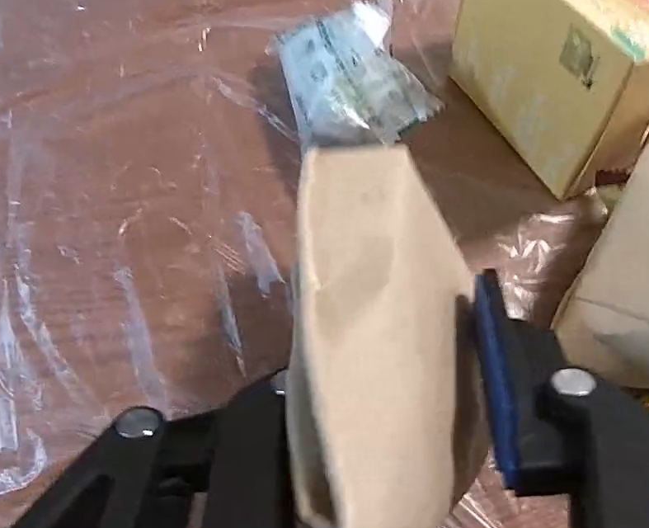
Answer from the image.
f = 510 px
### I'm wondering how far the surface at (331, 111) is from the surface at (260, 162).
3.5 centimetres

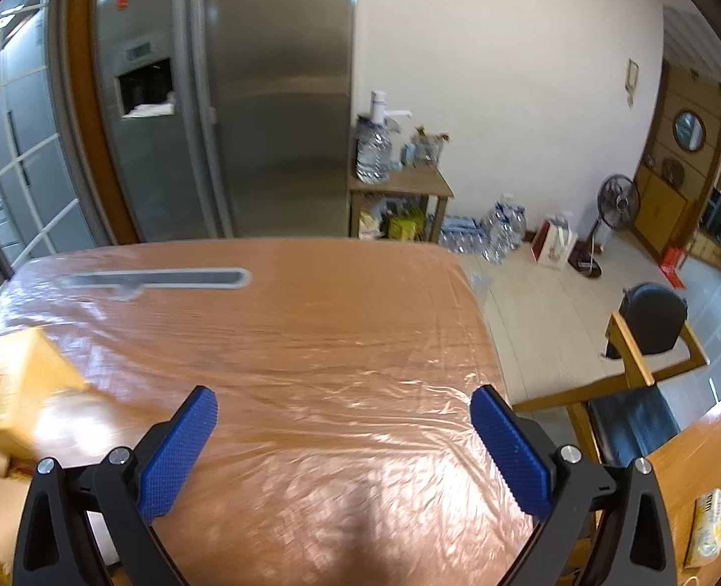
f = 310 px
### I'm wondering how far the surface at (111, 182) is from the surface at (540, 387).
201.2 centimetres

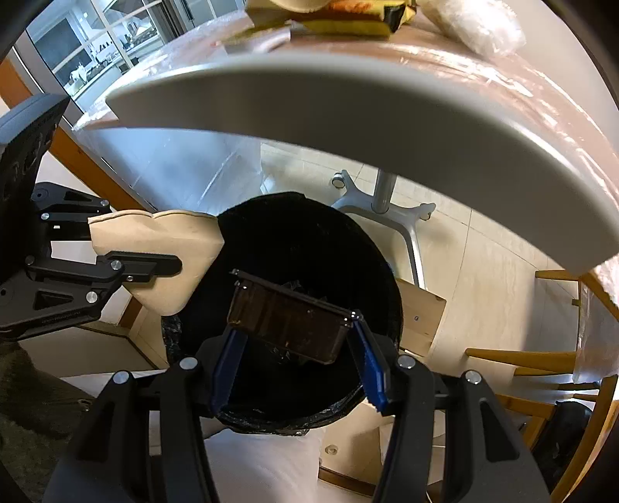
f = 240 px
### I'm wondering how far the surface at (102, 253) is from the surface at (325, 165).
108.7 centimetres

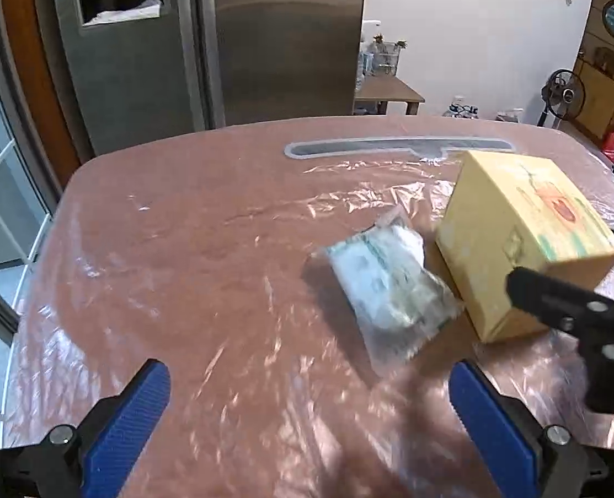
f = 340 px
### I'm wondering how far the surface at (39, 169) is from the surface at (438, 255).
118.1 centimetres

